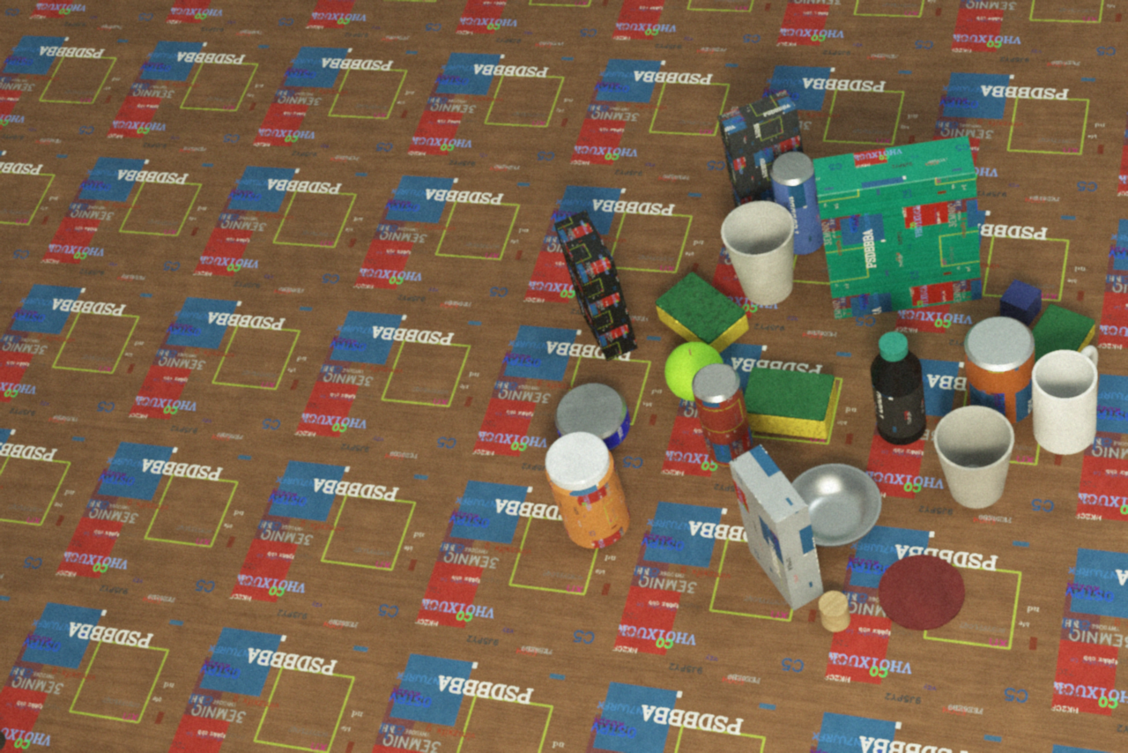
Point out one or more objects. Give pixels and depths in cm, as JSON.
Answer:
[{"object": "can", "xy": [798, 198], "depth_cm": 230.1}]

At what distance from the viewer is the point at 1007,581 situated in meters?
2.06

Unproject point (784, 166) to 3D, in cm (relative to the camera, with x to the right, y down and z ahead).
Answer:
(25.8, -24.6, 229.7)

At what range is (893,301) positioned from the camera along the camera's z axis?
229.1 centimetres

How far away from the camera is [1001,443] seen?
2.10 m

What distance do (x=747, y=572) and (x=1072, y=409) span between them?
38.7 centimetres

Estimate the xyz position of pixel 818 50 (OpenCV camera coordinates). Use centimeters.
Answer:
(33.6, -43.0, 259.0)

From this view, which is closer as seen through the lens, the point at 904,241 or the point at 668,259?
the point at 904,241

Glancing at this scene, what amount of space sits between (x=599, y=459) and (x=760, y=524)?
192 millimetres

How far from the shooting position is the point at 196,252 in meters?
2.59

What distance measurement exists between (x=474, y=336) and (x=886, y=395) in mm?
547

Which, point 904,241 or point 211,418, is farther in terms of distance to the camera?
point 211,418

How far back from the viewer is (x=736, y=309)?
231.0 centimetres

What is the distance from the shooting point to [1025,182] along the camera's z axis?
7.823 feet

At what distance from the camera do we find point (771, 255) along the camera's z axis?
2261 mm

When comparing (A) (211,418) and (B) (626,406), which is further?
(A) (211,418)

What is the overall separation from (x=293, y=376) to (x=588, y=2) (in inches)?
27.90

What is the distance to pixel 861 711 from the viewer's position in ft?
6.59
